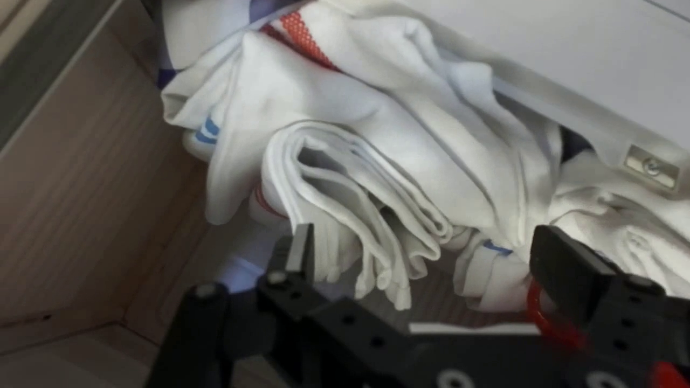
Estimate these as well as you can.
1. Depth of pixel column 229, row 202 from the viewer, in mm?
249 mm.
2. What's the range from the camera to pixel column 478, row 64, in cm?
13.2 cm.
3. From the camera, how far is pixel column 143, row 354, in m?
0.324 m.
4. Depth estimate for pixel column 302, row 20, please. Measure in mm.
159 mm.
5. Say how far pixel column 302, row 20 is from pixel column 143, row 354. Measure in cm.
29.9 cm.
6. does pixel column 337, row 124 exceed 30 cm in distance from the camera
No.
